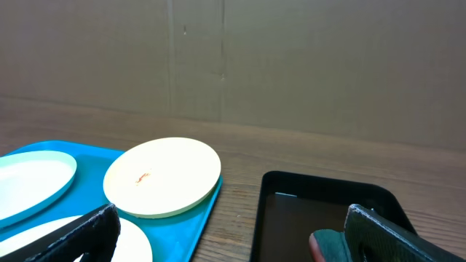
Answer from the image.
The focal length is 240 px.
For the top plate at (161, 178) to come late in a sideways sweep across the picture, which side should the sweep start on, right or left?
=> right
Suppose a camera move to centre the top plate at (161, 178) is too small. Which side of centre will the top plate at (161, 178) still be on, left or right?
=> left
